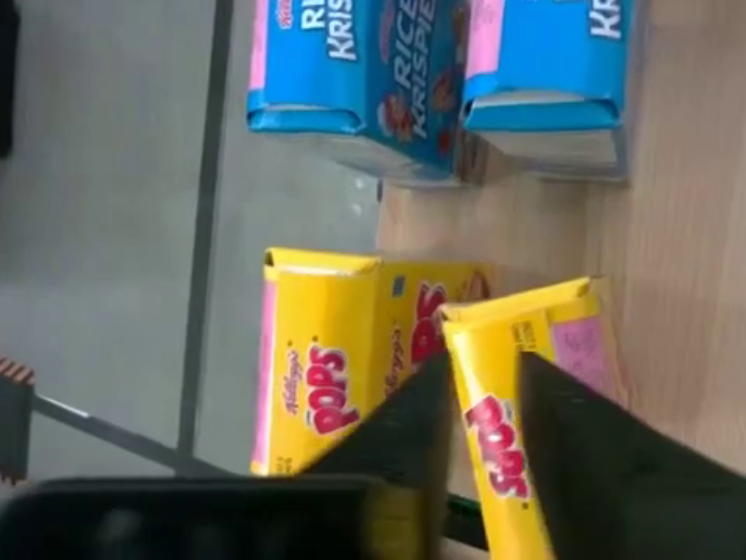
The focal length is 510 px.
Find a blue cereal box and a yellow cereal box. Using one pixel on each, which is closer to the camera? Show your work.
Blue cereal box: pixel (547, 95), depth ~ 11.7 cm
Yellow cereal box: pixel (350, 304), depth ~ 13.8 cm
Comparison: 11.7 < 13.8
Answer: blue cereal box
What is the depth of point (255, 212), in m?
1.51
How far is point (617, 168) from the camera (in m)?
0.17
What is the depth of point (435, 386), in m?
0.09
